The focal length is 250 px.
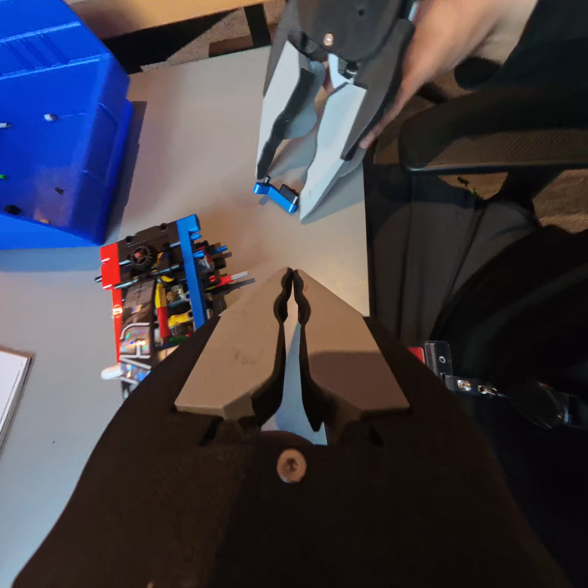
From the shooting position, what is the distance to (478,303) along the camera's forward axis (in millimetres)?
244

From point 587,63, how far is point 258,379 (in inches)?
12.04

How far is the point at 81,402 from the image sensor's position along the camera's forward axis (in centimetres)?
23.2

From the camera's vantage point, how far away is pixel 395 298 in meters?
0.301

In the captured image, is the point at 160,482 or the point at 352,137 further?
the point at 352,137

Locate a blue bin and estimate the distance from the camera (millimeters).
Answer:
[57,133], 320 millimeters

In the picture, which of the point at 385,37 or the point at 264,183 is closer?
the point at 385,37

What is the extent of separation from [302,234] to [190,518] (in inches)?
8.36

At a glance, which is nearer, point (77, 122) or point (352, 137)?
point (352, 137)

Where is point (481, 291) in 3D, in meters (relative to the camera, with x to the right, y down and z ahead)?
(0.192, -0.003, 0.252)

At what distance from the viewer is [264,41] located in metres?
1.176

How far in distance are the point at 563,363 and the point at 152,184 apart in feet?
1.289

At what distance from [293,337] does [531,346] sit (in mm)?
181

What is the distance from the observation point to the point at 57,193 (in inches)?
11.66

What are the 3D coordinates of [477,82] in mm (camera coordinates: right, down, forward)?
(152, -175, 204)

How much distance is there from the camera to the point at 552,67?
0.183 metres

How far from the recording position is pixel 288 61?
0.181 m

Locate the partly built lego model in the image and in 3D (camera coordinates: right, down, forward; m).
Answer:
(162, 292), at (-0.096, -0.001, 0.180)

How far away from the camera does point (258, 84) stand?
281 mm
